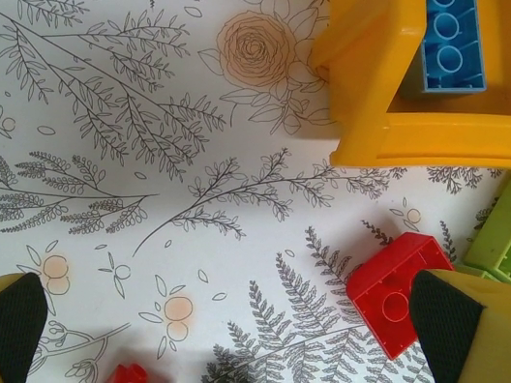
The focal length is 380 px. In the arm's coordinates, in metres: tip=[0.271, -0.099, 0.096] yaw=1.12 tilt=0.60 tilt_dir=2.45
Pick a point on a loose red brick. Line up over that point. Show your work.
Loose red brick: pixel (395, 291)
Spot straight below the gripper: (196, 248)
Gap right in the picture ≈ 0.085 m
Gap up in the picture ≈ -0.019 m
Picture right, in the arm's axes = (cos(yaw), sin(yaw)) = (cos(1.12), sin(1.12)) = (0.436, 0.900)
Picture up, in the arm's axes = (-sin(yaw), cos(yaw)) = (-0.900, 0.436)
Move = gap right × picture right + gap up × picture up = 0.085 × (0.436, 0.900) + (-0.019) × (-0.900, 0.436) = (0.054, 0.068) m
Target = tip + move = (0.271, -0.099) + (0.054, 0.068) = (0.325, -0.031) m
Length of the move = √(0.054² + 0.068²) = 0.087 m
Already lined up (within 0.02 m)? 0.087 ≥ 0.02, so no
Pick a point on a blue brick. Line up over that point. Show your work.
Blue brick: pixel (453, 25)
Spot straight below the gripper: (196, 248)
Gap right in the picture ≈ 0.119 m
Gap up in the picture ≈ 0.102 m
Picture right, in the arm's axes = (cos(yaw), sin(yaw)) = (cos(1.12), sin(1.12)) = (0.436, 0.900)
Picture up, in the arm's axes = (-sin(yaw), cos(yaw)) = (-0.900, 0.436)
Move = gap right × picture right + gap up × picture up = 0.119 × (0.436, 0.900) + 0.102 × (-0.900, 0.436) = (-0.040, 0.152) m
Target = tip + move = (0.271, -0.099) + (-0.040, 0.152) = (0.231, 0.053) m
Length of the move = √((-0.040)² + 0.152²) = 0.157 m
Already lined up (within 0.02 m)? 0.157 ≥ 0.02, so no
